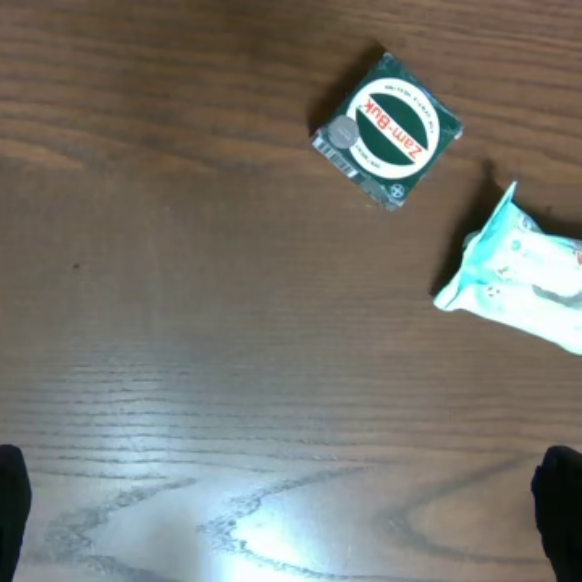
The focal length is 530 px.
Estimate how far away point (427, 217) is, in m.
0.33
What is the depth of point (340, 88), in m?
0.32
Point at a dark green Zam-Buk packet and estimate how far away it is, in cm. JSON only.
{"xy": [382, 139], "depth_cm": 29.7}
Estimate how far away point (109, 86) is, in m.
0.29
